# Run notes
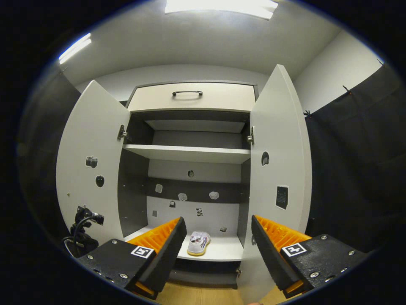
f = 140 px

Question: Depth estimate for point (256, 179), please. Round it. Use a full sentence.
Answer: Point (256, 179) is at a depth of 0.31 m.

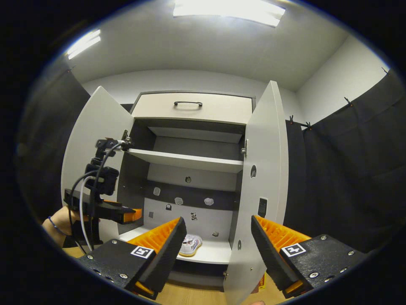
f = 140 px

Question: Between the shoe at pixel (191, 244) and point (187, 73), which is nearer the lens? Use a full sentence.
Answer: Between point (187, 73) and the shoe at pixel (191, 244), the one more in the foreground is the shoe at pixel (191, 244).

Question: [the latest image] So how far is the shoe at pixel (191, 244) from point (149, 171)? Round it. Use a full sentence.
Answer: Taking depth into account, the shoe at pixel (191, 244) and point (149, 171) are 0.46 m apart.

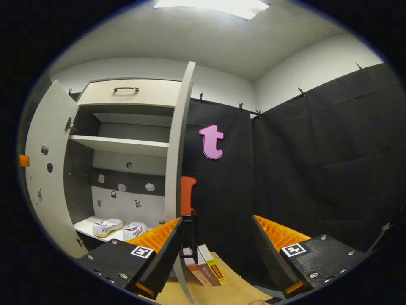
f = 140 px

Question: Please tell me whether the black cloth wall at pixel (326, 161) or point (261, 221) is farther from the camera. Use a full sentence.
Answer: Of the black cloth wall at pixel (326, 161) and point (261, 221), the one sitting further away is the black cloth wall at pixel (326, 161).

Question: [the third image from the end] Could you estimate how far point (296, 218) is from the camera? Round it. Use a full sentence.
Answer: Seen from the camera, point (296, 218) lies at a depth of 0.12 m.

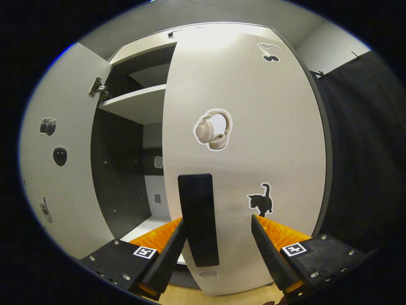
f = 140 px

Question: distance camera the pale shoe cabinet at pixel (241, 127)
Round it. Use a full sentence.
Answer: The pale shoe cabinet at pixel (241, 127) is at a depth of 0.15 m.

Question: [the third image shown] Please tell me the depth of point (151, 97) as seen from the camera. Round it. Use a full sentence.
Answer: The estimated depth of point (151, 97) from the camera is 0.41 m.

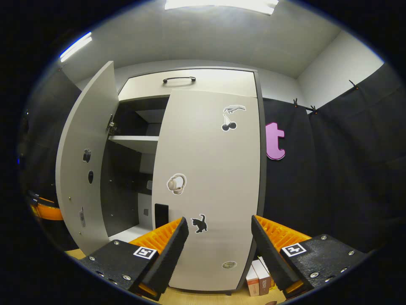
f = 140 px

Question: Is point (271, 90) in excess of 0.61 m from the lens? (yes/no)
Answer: yes

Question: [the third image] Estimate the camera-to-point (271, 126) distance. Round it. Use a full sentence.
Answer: The distance between the lens and point (271, 126) is 0.90 m.

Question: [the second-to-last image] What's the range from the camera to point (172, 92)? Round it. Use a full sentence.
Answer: The estimated depth of point (172, 92) from the camera is 0.16 m.

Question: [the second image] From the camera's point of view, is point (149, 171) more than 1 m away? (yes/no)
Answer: no

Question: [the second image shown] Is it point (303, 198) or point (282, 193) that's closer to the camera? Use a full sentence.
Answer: The nearer to the camera, of point (303, 198) and point (282, 193), is point (282, 193).

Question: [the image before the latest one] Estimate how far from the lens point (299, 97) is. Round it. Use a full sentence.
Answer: The estimated depth of point (299, 97) from the camera is 0.15 m.

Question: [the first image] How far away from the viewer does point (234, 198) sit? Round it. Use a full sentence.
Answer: The estimated depth of point (234, 198) from the camera is 0.60 m.

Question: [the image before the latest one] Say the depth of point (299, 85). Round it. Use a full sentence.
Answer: The range from the camera to point (299, 85) is 0.15 m.

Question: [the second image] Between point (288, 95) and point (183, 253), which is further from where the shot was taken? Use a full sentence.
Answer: When point (183, 253) and point (288, 95) are compared by camera distance, the farther is point (288, 95).

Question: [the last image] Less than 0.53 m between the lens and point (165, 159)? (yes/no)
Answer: yes

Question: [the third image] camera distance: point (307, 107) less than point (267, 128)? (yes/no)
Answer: yes

